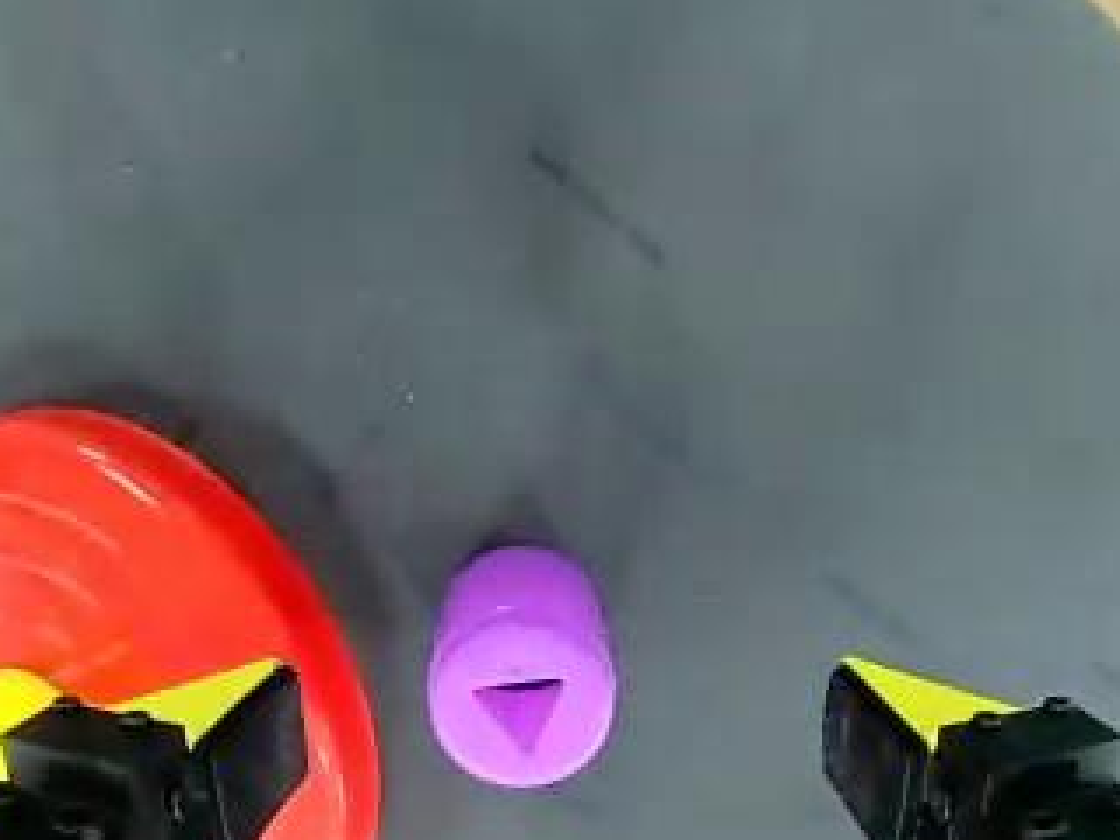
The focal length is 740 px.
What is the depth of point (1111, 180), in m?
0.183
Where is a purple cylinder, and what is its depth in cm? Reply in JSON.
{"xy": [523, 663], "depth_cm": 11.5}
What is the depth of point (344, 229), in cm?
16.5
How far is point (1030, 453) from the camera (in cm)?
18.0
